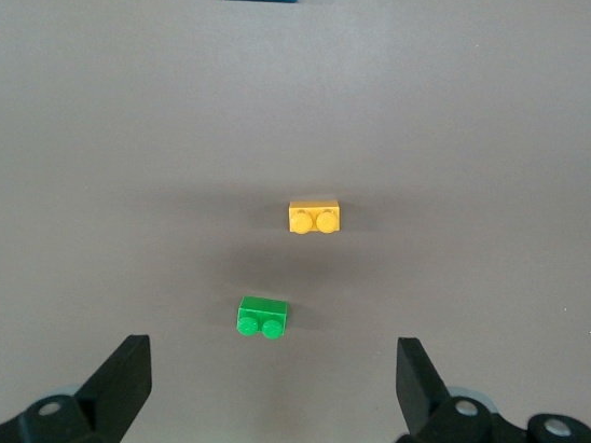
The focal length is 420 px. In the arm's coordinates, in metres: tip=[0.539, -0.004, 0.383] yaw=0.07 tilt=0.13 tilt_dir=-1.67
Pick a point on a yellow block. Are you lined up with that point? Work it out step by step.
Yellow block: at (312, 216)
Going straight down, the gripper lands at: (300, 171)
Offset right in the image ≈ 0.014 m
Offset up in the image ≈ -0.050 m
Image right, in the arm's axes = (cos(yaw), sin(yaw)) = (cos(0.07), sin(0.07)) = (0.998, 0.070)
Image up, in the arm's axes = (-sin(yaw), cos(yaw)) = (-0.070, 0.998)
Move = offset right · image right + offset up · image up = 0.014 · (0.998, 0.070) + (-0.050) · (-0.070, 0.998) = (0.017, -0.049) m
New position = tip + move = (0.539, -0.004) + (0.017, -0.049) = (0.556, -0.053) m
Distance to move = √(0.017² + (-0.049)²) = 0.052 m
Lined up (within 0.02 m)? 0.052 ≥ 0.02, so no
